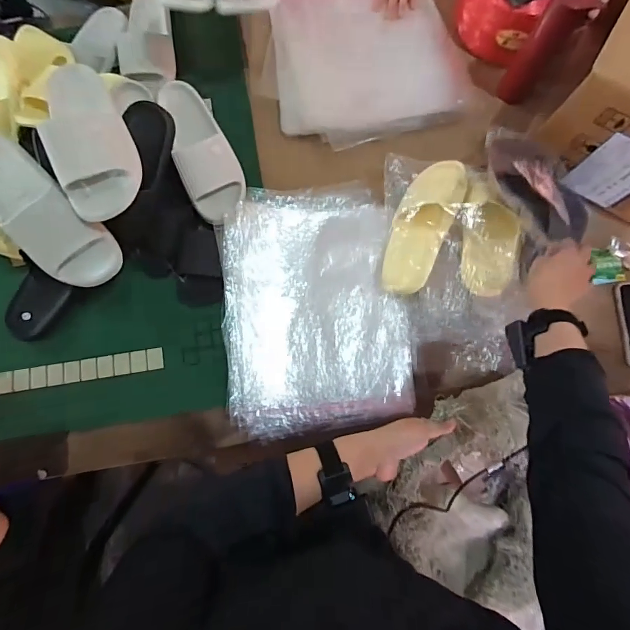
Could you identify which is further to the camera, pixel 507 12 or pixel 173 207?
pixel 507 12

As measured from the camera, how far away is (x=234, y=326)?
27.17 inches

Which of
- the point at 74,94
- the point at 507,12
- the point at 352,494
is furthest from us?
the point at 507,12

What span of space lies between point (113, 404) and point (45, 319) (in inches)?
7.83

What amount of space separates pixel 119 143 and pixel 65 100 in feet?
0.309

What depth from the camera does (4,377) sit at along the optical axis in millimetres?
693

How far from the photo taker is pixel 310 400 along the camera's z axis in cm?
69.7

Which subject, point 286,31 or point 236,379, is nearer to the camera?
point 236,379

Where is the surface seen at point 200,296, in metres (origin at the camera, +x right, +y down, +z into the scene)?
(-0.215, -0.035, 0.735)

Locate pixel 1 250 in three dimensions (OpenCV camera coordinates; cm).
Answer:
(-56.3, -11.5, 70.6)

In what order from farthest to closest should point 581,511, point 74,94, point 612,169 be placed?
point 612,169, point 74,94, point 581,511

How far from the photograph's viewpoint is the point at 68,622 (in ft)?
2.465

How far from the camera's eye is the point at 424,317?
68.5 cm

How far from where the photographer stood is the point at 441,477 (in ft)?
2.820

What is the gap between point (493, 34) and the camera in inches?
31.61

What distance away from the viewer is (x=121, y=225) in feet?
2.201

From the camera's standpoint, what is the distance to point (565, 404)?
388 mm

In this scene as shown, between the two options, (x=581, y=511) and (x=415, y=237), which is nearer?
(x=581, y=511)

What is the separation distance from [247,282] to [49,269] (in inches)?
11.87

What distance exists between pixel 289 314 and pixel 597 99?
1.951 feet

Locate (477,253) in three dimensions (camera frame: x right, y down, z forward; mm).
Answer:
(271, -102, 655)

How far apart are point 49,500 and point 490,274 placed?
0.929 m

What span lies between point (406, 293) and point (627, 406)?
55.2cm
